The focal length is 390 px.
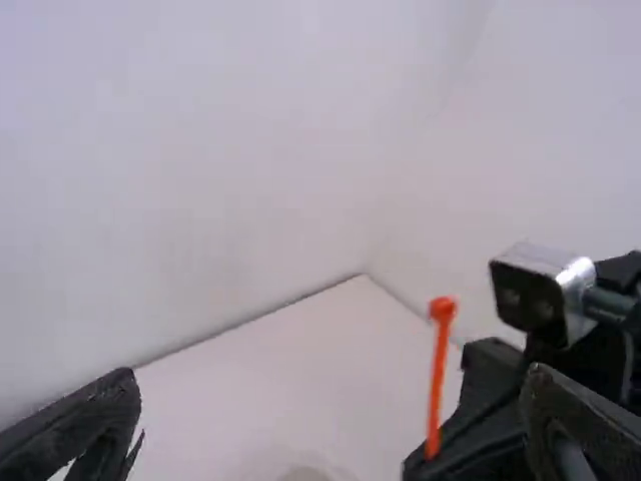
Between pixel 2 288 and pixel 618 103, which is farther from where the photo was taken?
pixel 618 103

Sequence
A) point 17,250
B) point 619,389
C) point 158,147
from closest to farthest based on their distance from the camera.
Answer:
point 619,389
point 17,250
point 158,147

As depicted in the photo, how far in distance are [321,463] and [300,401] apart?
0.348ft

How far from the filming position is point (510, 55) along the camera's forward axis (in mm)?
803

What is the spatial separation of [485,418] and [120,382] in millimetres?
161

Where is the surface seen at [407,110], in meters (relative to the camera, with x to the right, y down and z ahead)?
(0.160, -0.275, 0.803)

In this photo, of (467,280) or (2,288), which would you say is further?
(467,280)

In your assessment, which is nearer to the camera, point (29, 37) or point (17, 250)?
point (29, 37)

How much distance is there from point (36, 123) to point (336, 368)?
593 millimetres

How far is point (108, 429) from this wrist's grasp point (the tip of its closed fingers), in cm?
4.9

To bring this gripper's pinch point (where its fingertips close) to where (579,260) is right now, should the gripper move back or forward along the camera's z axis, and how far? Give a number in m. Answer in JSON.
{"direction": "forward", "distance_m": 0.080}

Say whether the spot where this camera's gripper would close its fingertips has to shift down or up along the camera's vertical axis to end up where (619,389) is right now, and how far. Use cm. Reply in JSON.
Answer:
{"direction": "down", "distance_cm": 3.5}

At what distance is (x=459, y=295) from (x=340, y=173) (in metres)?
0.446

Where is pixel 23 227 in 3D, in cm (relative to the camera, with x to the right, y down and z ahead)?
(-29.0, -1.6, 36.7)

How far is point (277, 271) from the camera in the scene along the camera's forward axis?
0.752m

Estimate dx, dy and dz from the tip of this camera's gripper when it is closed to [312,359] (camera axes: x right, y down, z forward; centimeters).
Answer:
(-3.1, 18.3, 64.4)

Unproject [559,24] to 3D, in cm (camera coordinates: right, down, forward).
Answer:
(44.3, -42.3, 74.5)

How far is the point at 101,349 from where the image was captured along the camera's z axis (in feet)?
1.722

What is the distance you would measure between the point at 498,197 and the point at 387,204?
255mm

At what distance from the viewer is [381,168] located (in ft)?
2.785

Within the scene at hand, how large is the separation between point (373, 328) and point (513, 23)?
0.709 meters

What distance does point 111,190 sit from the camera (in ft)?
1.362

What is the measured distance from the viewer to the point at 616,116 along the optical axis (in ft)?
2.350

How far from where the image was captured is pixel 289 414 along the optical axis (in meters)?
0.613

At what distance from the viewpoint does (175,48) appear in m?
0.384

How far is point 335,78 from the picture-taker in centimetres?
58.7

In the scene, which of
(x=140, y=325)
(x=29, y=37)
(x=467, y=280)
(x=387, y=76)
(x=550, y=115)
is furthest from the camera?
(x=467, y=280)
